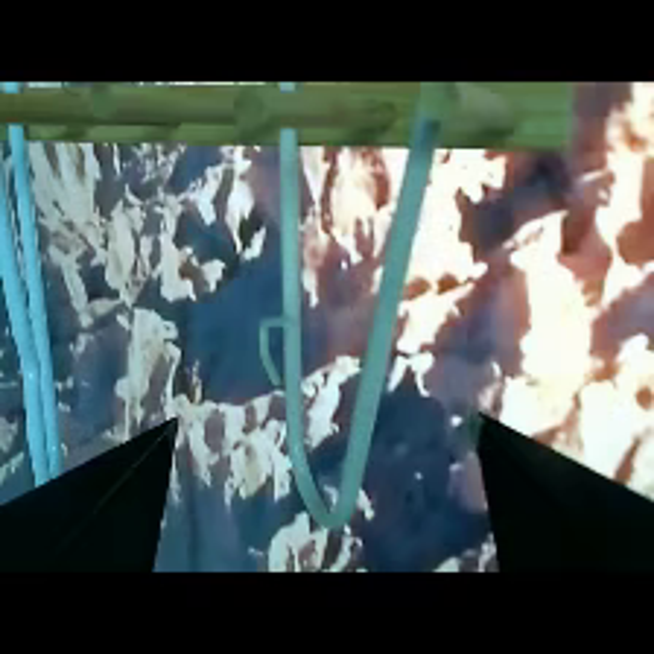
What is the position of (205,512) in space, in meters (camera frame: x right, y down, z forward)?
(-0.042, 0.074, 0.299)

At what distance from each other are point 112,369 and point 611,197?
0.682 feet

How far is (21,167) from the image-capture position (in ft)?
0.995

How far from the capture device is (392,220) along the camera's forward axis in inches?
9.34

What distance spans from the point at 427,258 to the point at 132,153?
12.6cm

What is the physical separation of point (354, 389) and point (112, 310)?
113mm

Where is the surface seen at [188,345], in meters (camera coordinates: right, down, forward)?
(-0.047, 0.003, 0.285)

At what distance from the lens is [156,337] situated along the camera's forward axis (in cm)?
29.1

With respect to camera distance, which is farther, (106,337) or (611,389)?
(106,337)

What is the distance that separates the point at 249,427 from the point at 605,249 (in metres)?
0.146

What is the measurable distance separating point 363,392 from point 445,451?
35mm

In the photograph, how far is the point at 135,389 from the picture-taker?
302 millimetres

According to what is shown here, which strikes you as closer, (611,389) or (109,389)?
(611,389)

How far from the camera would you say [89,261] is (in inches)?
11.75

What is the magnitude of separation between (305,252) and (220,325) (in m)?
0.048

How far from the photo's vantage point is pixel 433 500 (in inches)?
9.87

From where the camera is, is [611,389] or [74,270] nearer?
[611,389]

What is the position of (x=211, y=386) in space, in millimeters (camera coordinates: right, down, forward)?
(-38, 20, 284)

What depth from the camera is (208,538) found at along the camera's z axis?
11.84 inches

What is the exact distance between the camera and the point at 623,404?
0.215m

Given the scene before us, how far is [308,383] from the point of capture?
26.4 cm
